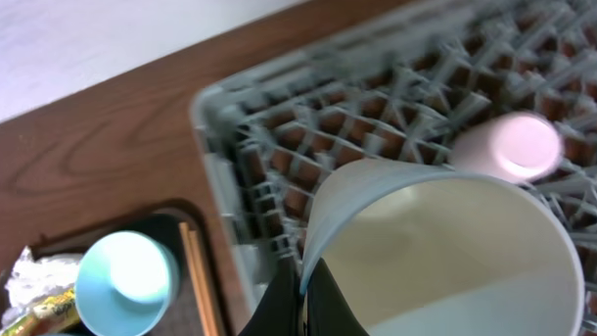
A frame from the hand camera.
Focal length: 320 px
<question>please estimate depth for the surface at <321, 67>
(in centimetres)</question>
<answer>35.7 centimetres</answer>
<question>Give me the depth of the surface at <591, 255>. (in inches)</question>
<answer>13.3 inches</answer>
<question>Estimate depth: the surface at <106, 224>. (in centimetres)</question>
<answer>43.0 centimetres</answer>
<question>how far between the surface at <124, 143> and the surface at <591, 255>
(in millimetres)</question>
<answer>584 millimetres</answer>
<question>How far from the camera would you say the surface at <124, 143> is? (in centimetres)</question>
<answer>44.8 centimetres</answer>
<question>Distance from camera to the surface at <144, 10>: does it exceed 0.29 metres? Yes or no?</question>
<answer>yes</answer>
